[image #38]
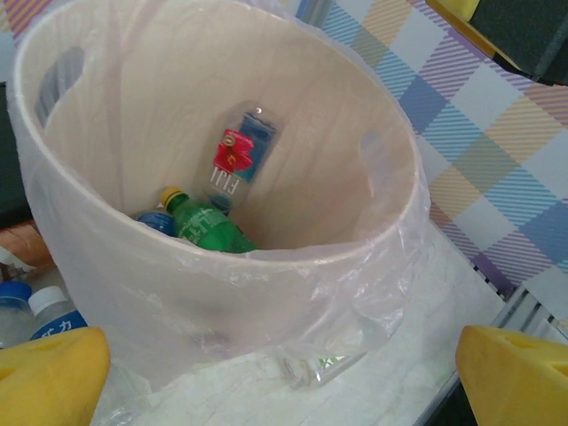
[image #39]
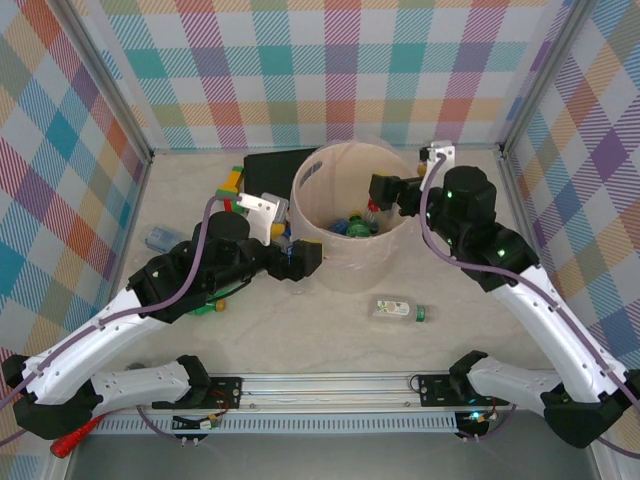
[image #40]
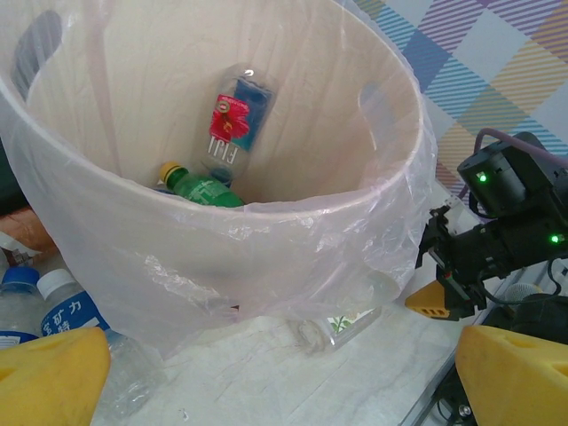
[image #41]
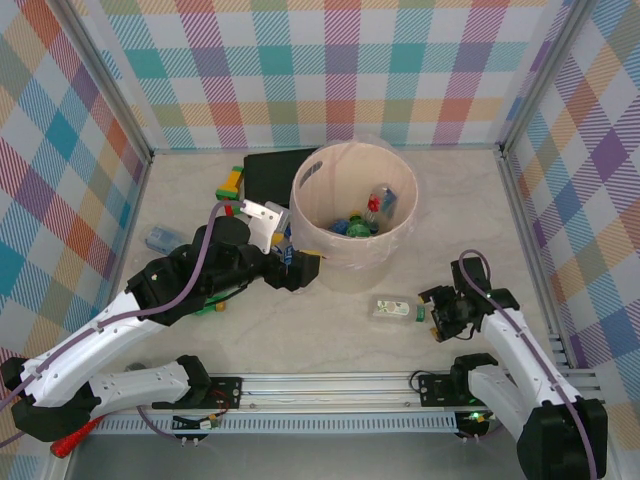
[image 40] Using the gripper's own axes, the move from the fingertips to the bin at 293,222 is one centimetre right, zero centimetres up and seven centimetres forward.
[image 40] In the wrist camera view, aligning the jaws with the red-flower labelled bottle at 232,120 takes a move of five centimetres left and zero centimetres up.
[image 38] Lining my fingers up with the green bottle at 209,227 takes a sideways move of eight centimetres left.
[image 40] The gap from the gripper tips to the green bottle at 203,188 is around thirty-one centimetres.
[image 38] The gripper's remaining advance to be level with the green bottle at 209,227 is twenty-seven centimetres.
